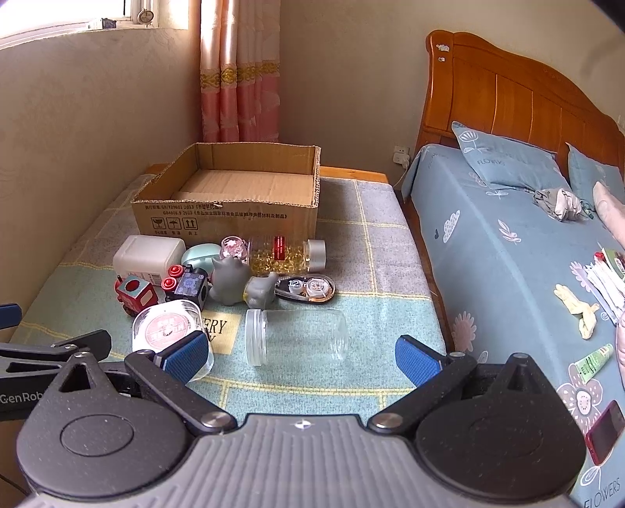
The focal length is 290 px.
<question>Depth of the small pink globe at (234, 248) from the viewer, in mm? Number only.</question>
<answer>332</answer>
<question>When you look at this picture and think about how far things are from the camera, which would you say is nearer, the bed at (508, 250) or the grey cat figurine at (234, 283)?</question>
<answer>grey cat figurine</answer>
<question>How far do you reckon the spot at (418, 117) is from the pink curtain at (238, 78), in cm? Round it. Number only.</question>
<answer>100</answer>
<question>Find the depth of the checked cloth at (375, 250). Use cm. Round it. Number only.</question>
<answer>42</answer>
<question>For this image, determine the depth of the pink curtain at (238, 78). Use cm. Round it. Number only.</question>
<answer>78</answer>
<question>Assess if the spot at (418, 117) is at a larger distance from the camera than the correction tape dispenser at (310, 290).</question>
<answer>Yes</answer>
